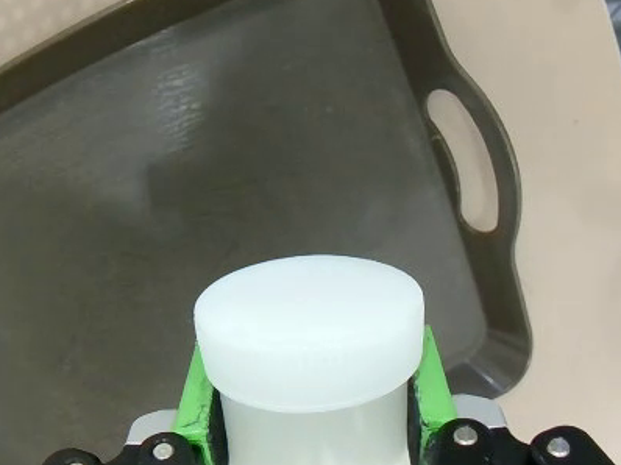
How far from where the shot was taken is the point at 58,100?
27.4 centimetres

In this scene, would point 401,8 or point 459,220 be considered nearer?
point 401,8

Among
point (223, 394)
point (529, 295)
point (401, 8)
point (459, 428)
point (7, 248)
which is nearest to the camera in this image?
point (459, 428)

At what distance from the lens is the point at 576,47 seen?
0.301 meters

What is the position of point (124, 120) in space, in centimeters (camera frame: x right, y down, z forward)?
(-9.7, -5.8, 28.2)

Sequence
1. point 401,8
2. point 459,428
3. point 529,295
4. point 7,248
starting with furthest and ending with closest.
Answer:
point 529,295 > point 7,248 > point 401,8 > point 459,428

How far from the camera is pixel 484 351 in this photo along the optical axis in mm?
340

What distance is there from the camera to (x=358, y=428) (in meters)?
0.113

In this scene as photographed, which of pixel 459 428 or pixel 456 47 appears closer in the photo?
pixel 459 428

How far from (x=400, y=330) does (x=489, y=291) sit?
0.758ft

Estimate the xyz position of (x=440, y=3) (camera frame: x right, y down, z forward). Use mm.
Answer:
(71, -125, 287)

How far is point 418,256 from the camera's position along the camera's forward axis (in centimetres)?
32.2

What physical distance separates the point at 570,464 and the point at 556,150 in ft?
0.882

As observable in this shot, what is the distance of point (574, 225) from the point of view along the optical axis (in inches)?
13.08

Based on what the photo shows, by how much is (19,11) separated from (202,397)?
0.813 ft

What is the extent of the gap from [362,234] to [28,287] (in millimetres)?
195

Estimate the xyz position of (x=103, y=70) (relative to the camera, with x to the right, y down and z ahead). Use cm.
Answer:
(-10.7, -8.4, 27.4)

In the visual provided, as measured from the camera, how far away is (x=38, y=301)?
0.992 feet

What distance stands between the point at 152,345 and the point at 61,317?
0.056 metres

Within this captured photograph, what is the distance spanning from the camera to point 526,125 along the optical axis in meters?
0.311

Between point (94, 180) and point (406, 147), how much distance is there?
6.67 inches

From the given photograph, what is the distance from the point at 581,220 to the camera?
33.2 cm
